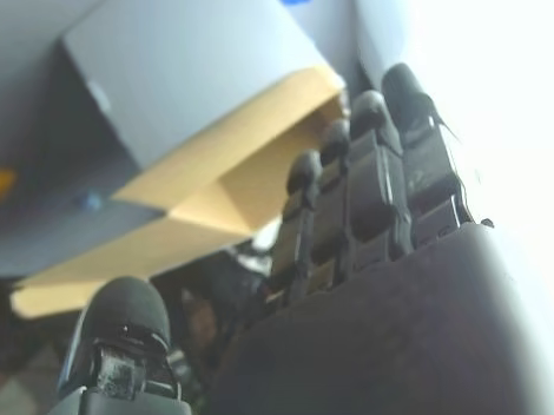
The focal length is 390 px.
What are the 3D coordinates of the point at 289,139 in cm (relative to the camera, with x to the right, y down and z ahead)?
(1.4, -7.7, 44.6)

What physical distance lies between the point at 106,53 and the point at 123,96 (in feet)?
0.12

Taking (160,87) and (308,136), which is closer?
(160,87)

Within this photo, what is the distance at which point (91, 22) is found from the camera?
0.30 metres

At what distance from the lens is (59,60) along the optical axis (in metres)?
0.32

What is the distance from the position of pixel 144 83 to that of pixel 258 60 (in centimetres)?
8.2

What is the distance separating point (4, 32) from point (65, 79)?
0.208 feet

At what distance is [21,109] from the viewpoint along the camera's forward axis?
1.129 ft

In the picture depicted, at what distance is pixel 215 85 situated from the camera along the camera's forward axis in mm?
263

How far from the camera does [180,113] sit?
267mm

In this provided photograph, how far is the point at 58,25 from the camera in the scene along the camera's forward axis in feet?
0.98

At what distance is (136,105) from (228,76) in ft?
0.22

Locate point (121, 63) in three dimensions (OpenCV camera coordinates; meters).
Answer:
(-0.109, -0.102, 0.286)

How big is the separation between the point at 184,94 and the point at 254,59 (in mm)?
52

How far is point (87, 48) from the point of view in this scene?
296 mm

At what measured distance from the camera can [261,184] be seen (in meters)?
0.45

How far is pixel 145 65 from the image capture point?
28.0 cm

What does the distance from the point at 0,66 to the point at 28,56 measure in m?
0.02

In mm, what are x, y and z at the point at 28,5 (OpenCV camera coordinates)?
(-167, -136, 275)
